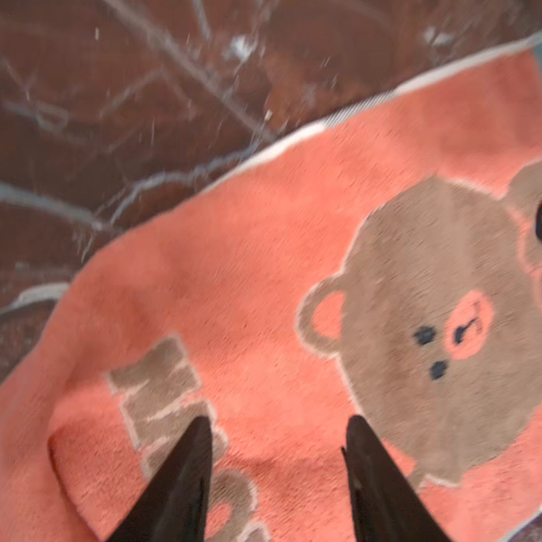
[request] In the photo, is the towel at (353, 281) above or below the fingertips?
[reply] The towel at (353, 281) appears above the fingertips in the photo.
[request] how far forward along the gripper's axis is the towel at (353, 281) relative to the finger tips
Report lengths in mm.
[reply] 85 mm ahead.
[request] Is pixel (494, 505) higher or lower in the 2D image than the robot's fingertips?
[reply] In the 2D image, pixel (494, 505) appears lower than the robot's fingertips.
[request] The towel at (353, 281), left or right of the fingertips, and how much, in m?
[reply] Looks like 0.041 m right.
